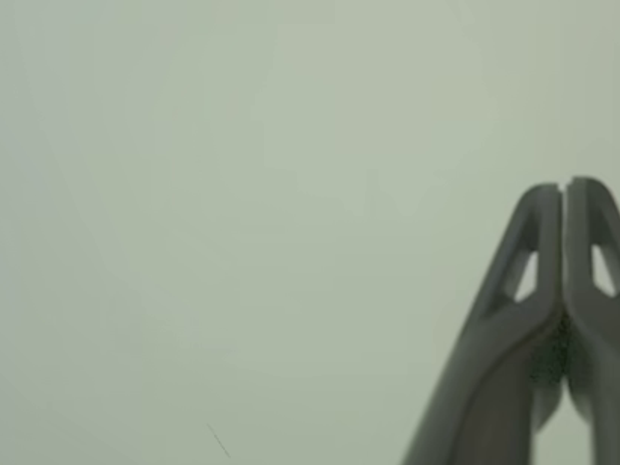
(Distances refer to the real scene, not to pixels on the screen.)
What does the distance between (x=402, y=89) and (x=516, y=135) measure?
0.100 metres

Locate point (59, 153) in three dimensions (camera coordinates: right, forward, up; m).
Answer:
(-0.187, 0.646, 0.063)

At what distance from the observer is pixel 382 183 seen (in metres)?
0.628

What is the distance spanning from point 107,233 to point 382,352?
0.267 metres

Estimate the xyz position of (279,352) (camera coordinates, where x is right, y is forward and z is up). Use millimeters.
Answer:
(-25, 759, -114)

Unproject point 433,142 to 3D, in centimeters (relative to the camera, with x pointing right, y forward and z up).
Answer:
(9.7, 59.7, 7.2)

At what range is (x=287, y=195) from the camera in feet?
2.124

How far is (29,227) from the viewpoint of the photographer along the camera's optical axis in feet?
2.282

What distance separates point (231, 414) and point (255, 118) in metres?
0.348

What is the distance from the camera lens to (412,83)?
56.9 cm

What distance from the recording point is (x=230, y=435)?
84.2 centimetres

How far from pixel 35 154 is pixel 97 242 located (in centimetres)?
9.0

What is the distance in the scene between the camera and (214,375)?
788mm

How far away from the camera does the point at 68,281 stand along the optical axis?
72.8 centimetres

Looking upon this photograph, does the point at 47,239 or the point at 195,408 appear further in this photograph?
the point at 195,408

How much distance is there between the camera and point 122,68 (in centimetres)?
59.4

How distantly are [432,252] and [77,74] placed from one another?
31.0 centimetres

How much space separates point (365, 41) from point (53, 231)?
12.34 inches

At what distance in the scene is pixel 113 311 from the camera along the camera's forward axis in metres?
0.747
